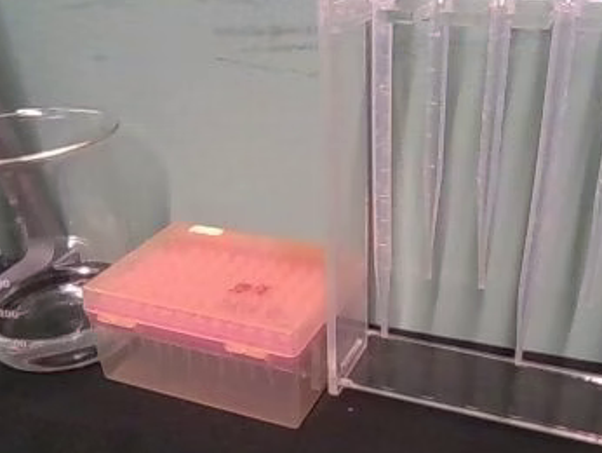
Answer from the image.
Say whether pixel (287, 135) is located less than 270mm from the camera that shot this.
No.
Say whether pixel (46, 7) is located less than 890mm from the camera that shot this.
Yes.
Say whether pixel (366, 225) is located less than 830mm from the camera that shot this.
Yes.
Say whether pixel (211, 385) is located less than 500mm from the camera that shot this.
Yes.
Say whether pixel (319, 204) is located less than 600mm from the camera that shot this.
Yes.
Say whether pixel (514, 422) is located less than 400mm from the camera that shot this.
Yes.
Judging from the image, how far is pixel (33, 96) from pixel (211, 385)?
About 215mm.
